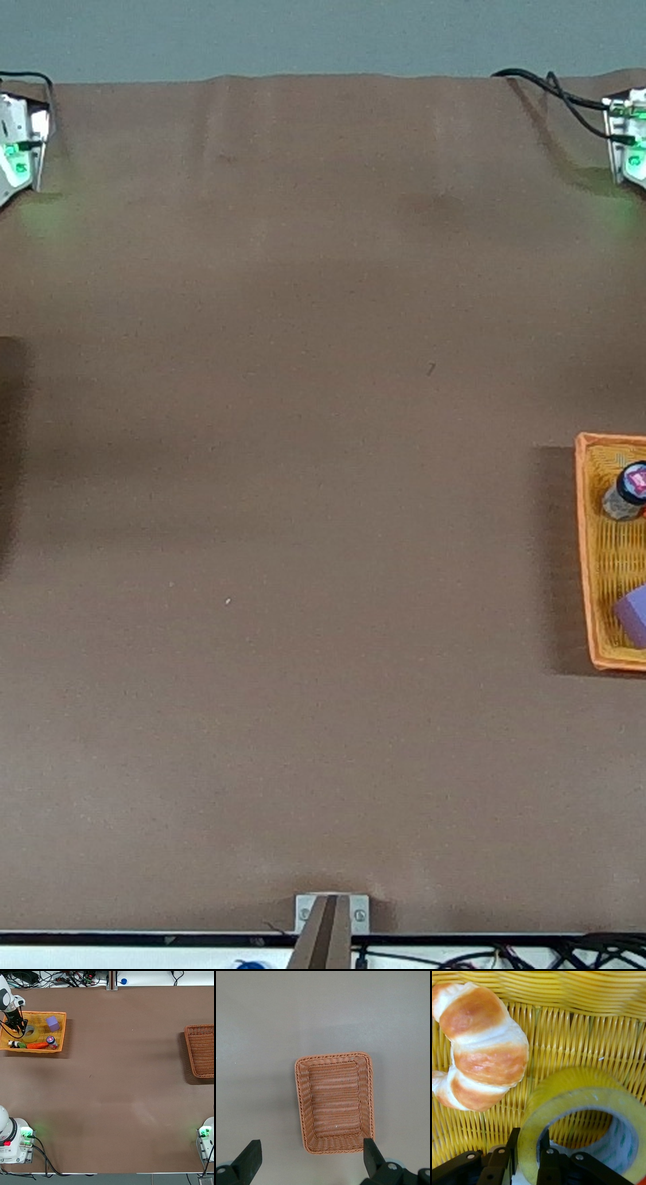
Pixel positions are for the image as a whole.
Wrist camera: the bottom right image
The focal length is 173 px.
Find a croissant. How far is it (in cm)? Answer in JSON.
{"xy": [477, 1046], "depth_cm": 10.9}
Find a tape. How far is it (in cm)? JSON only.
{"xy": [592, 1091], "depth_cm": 11.1}
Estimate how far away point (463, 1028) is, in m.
0.11
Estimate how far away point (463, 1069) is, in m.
0.12
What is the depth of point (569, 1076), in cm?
13.7
